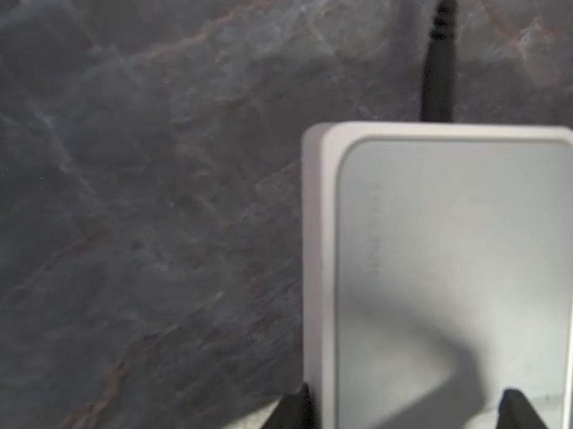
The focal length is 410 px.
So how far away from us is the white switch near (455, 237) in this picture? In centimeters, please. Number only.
8.5
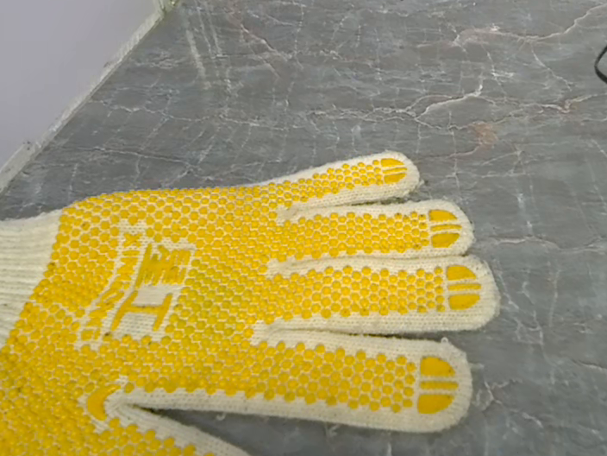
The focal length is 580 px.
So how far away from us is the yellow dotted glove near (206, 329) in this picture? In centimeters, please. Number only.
22.9
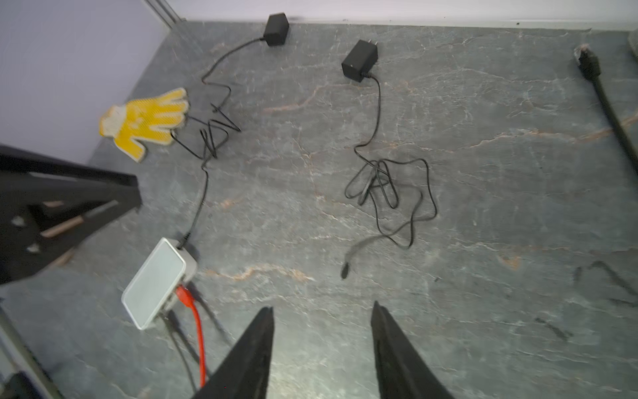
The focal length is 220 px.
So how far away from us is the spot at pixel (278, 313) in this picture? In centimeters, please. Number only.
28.8
